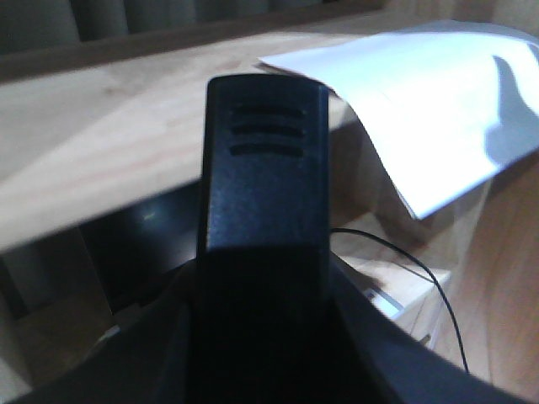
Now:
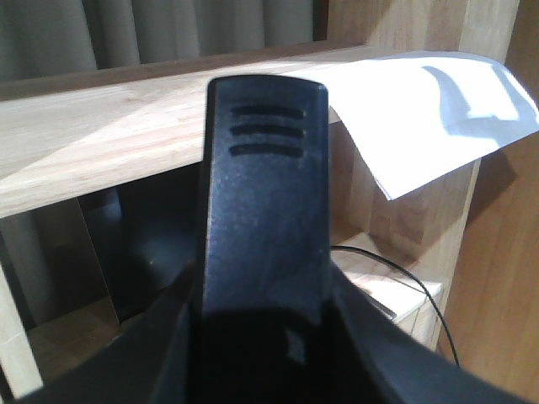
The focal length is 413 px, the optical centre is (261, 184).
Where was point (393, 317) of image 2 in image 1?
[397, 309]
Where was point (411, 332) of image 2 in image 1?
[415, 320]
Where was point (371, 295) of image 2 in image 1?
[376, 284]
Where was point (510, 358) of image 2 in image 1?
[514, 342]
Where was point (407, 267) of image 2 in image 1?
[415, 252]
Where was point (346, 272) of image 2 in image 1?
[350, 258]
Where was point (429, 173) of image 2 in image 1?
[459, 184]
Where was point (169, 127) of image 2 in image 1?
[156, 135]
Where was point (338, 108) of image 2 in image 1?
[357, 106]
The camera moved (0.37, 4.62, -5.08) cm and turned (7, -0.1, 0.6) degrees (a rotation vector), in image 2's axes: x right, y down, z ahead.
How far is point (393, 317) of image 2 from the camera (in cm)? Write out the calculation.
Match in image 1: (397, 309)
Lens distortion: small
With the camera's turn undone = (397, 309) rotated by (-7, 0.1, -0.6) degrees = (406, 365)
Shift in y = 365 - 317 = 48 px
Pixels from centre = 365 - 184 = 181 px
Depth = (focal length * move down - pixels from centre * move ahead) / shift = (413 * 4.62 - 181 * (-5.08)) / 48 = (1908.06 - (-919.48)) / 48 = 2827.54 / 48 = 58.9 cm
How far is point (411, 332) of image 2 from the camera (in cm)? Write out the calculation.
Match in image 1: (415, 320)
Lens distortion: small
With the camera's turn undone = (415, 320) rotated by (-7, 0.1, -0.6) degrees = (425, 377)
Shift in y = 377 - 332 = 45 px
Pixels from centre = 377 - 184 = 193 px
Depth = (focal length * move down - pixels from centre * move ahead) / shift = (413 * 4.62 - 193 * (-5.08)) / 45 = (1908.06 - (-980.44)) / 45 = 2888.5 / 45 = 64.2 cm
